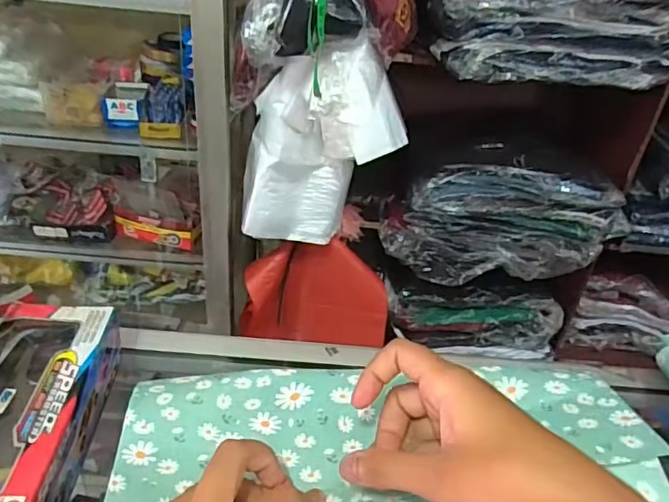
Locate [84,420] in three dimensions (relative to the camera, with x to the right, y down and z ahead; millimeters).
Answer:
(-184, 125, 399)

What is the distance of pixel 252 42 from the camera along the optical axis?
761 mm

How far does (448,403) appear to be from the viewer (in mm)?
252

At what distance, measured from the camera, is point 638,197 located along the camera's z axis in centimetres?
99.8

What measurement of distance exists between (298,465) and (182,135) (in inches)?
27.06

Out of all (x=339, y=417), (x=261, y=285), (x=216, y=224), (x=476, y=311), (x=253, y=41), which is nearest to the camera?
(x=339, y=417)

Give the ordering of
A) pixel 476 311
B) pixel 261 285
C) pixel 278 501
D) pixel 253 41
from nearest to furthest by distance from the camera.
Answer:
1. pixel 278 501
2. pixel 253 41
3. pixel 261 285
4. pixel 476 311

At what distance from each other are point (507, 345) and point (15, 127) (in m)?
1.05

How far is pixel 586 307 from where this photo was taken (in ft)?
3.89

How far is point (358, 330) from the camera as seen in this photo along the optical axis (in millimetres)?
1105

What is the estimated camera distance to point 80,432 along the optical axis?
0.39m

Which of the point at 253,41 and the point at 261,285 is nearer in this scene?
the point at 253,41

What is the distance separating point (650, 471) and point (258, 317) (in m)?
0.81

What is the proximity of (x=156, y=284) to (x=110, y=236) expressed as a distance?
0.699 feet

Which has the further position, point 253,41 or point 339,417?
point 253,41

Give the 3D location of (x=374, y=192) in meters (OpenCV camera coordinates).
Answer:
(0.077, -0.113, 1.059)

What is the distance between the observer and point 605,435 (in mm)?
324

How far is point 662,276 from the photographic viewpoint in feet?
4.09

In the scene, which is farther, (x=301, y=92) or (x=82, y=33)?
(x=82, y=33)

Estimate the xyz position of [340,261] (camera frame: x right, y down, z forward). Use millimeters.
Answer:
(10, 19, 1025)

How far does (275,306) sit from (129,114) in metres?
0.44

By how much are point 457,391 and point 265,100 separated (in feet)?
2.27

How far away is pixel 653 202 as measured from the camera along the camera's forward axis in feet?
3.22
